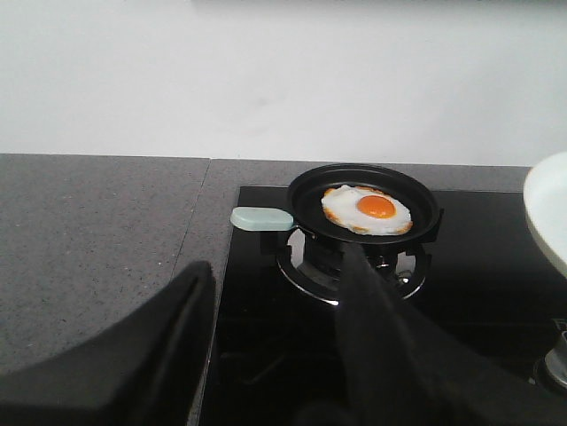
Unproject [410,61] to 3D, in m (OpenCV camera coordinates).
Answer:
(0.195, -0.202, 0.672)

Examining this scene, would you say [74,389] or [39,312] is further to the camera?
[39,312]

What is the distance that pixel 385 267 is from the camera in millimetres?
450

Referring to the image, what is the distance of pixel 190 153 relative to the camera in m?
0.755

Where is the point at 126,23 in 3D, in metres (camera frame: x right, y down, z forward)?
(-0.232, -0.248, 0.642)

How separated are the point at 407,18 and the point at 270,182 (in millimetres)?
316

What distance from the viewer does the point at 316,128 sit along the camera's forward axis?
731 mm

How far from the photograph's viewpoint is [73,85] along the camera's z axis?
2.266 ft

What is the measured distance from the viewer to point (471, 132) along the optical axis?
0.735m

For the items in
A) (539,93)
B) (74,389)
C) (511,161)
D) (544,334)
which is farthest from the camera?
(511,161)

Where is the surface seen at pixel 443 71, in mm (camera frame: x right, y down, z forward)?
(247, -189, 680)

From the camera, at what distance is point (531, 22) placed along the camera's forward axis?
0.642 metres

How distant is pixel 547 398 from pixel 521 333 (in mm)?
428

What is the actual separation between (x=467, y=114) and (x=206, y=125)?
43.0 cm

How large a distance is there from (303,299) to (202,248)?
15.2 centimetres

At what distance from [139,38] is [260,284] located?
41.8cm

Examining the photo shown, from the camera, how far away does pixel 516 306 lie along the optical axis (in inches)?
18.23

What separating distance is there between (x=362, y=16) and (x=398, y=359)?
0.633 meters

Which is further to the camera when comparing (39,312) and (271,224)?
(39,312)

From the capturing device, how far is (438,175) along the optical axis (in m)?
0.729

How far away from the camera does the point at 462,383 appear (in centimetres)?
6.8

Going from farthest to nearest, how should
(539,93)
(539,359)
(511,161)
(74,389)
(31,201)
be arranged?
(511,161) > (539,93) > (31,201) > (539,359) > (74,389)

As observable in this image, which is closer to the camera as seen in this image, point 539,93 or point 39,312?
point 39,312
